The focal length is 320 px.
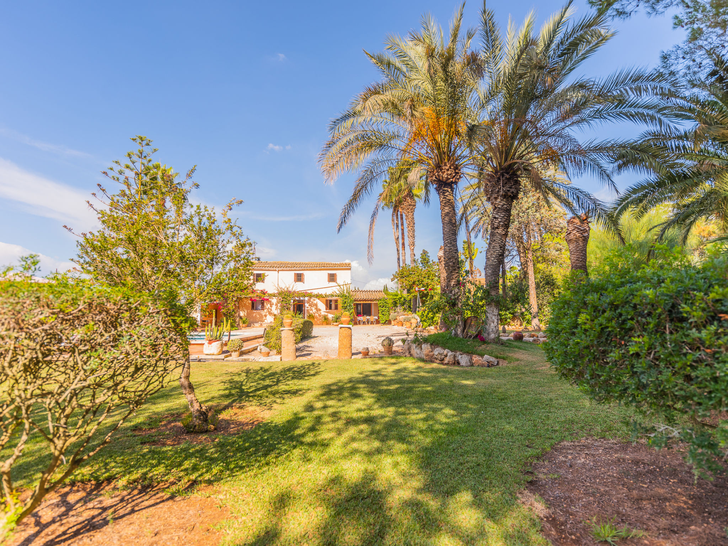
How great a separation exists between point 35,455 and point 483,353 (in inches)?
386

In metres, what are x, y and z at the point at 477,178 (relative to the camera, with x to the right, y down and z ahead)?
(4.67, -3.89, 13.05)

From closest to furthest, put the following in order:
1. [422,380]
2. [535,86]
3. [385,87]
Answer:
[422,380] → [535,86] → [385,87]

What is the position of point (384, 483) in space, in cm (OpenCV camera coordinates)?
(20, 212, 320)

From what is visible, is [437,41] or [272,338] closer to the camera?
[437,41]

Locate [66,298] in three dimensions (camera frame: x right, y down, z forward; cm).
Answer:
(-222, 19, 236)

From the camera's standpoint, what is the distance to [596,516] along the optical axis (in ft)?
8.45

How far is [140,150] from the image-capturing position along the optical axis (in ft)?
16.9

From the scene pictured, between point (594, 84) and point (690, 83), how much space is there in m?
2.17

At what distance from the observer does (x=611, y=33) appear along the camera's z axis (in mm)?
8281

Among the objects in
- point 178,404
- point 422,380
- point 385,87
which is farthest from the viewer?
point 385,87

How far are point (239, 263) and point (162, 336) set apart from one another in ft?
9.38

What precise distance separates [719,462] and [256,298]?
2844 cm

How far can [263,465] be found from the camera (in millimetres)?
3652

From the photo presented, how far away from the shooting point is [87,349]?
2.53 m

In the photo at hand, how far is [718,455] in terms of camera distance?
2127 millimetres

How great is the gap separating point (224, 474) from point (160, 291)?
84.7 inches

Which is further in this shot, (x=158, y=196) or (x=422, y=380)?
(x=422, y=380)

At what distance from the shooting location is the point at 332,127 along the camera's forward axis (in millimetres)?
11219

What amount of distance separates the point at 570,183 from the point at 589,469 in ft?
38.8

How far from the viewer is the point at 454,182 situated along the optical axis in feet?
38.1

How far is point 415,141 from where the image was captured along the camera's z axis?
454 inches

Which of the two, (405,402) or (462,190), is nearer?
(405,402)
